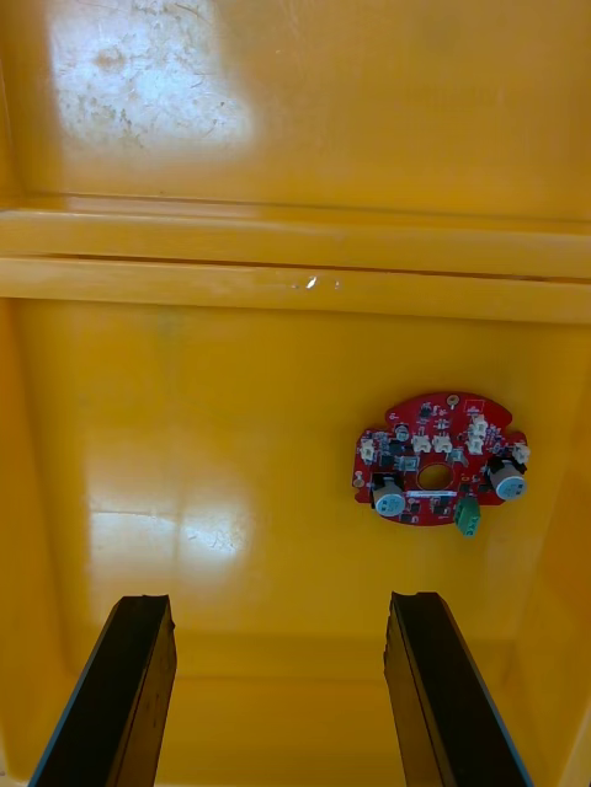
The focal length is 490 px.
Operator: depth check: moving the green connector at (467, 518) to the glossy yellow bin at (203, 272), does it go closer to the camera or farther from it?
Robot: Closer.
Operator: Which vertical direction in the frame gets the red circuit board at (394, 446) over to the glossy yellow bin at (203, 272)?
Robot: Up.
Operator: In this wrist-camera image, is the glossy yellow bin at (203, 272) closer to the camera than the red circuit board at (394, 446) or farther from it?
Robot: Closer.
